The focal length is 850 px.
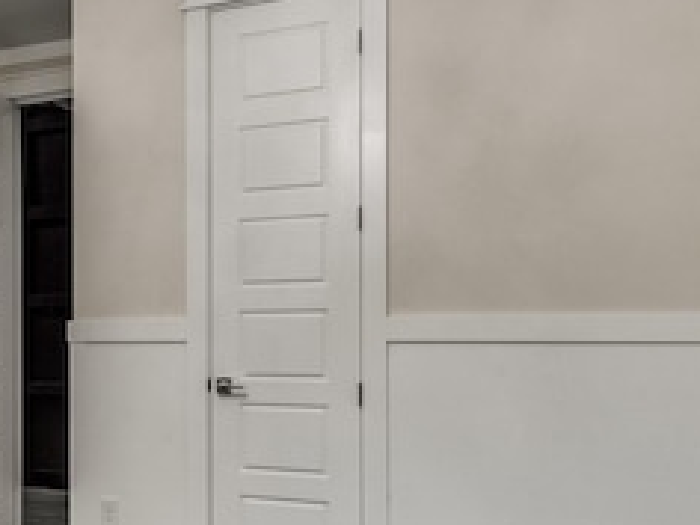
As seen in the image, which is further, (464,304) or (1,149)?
(1,149)

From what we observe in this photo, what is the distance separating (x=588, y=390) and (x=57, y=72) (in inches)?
126

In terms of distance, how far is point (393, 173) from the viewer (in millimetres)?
3272

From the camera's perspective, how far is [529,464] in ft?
10.1

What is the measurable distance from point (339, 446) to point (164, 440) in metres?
0.74

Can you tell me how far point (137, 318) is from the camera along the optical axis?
11.4 feet

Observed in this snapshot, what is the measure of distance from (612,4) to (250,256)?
4.95ft

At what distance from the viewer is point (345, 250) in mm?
3295

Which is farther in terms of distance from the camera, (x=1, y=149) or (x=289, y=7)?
(x=1, y=149)

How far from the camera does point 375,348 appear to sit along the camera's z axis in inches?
127

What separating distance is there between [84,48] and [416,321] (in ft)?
6.11

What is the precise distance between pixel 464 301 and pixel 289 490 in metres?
0.97

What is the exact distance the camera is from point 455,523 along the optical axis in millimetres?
3109

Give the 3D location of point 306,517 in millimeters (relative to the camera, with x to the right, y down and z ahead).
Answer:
(-179, 984, 3254)

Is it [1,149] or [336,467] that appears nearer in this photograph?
[336,467]

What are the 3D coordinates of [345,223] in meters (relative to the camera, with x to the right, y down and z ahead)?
(-0.04, -0.14, 3.30)

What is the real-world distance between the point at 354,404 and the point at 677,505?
108 centimetres

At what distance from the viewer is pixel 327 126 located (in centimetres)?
336

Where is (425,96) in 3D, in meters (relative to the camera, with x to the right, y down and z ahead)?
(0.24, -0.59, 3.28)

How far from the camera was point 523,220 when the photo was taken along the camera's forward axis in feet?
10.4

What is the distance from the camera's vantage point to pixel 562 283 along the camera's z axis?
3.12 meters
